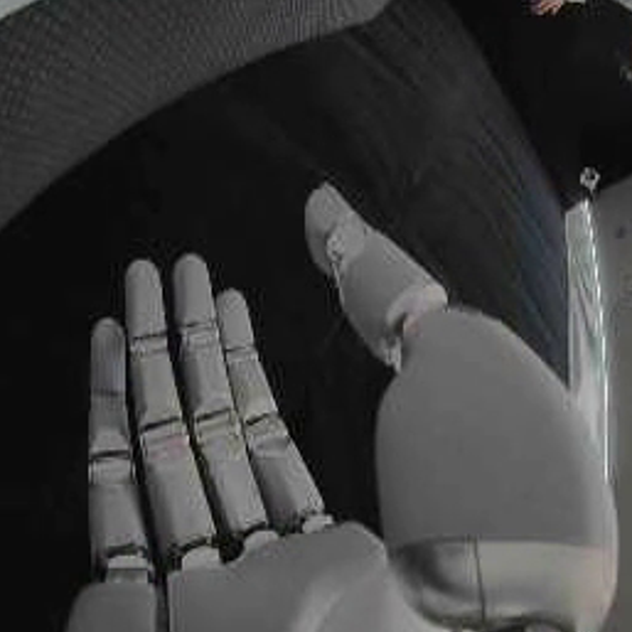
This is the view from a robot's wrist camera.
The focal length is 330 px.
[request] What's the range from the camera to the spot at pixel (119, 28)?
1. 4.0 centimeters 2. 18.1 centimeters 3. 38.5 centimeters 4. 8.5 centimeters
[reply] 2
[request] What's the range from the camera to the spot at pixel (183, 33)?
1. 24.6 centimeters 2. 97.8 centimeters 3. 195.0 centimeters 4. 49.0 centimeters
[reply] 1
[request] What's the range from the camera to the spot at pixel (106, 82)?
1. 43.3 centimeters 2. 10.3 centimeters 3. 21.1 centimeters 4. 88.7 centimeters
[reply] 3
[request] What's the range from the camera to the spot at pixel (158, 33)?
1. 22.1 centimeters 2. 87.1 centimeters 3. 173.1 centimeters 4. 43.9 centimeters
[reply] 1
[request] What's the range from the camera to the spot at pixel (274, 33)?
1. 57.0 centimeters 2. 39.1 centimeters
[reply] 2
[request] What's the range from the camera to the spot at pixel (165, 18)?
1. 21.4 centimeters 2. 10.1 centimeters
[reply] 1
